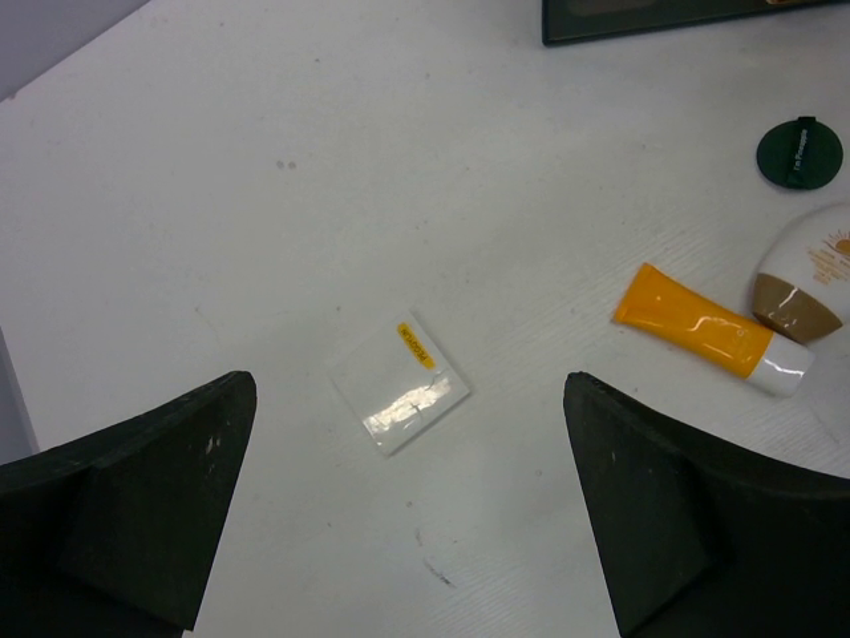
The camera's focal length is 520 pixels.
Q1. Not the length, the width: how wide is the flat white square?
[A] 1 inch
[B] 3 inches
A1. [B]

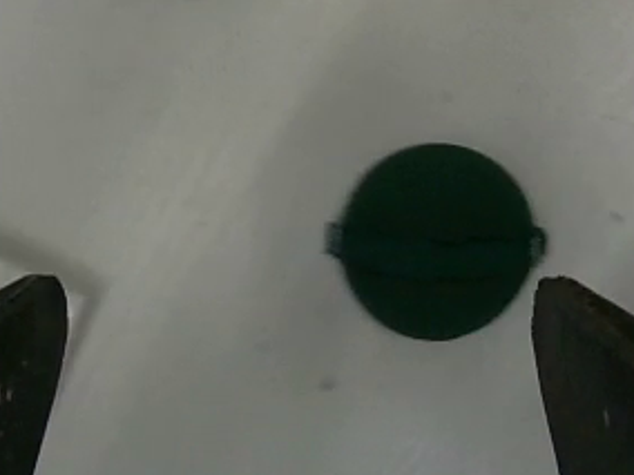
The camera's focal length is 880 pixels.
Q2. Not the length, the width: how wide is the dark green disc?
[A] 4 inches
[B] 2 inches
A2. [B]

